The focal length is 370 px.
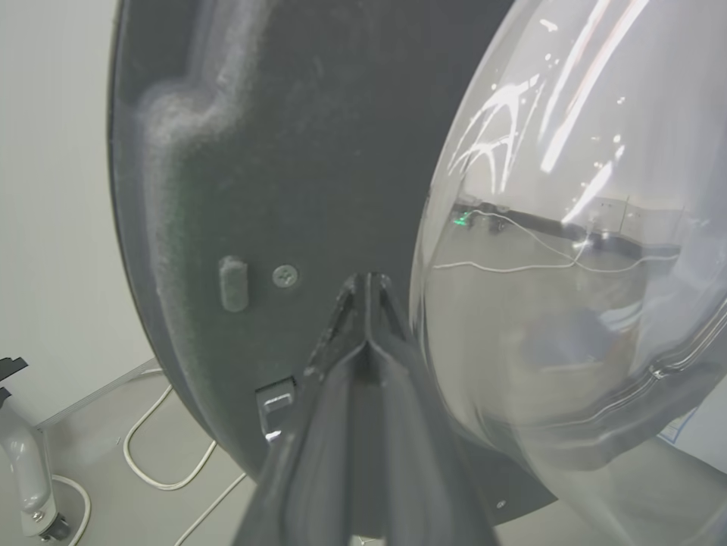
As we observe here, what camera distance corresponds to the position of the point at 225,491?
2.124 feet

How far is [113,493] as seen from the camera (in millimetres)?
693

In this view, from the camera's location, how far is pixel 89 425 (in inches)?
33.44

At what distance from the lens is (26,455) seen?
74.5 centimetres

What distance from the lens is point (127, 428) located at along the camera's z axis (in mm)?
819

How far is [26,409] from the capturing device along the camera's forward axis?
2.610 feet

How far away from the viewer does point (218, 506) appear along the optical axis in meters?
0.620

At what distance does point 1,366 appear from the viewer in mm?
751

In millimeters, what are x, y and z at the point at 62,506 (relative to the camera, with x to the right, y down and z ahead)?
(-561, 436, 689)

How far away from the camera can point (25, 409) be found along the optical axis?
2.610 feet
